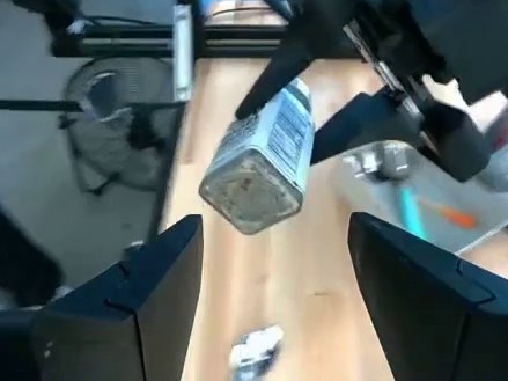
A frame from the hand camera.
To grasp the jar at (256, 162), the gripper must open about 5cm.
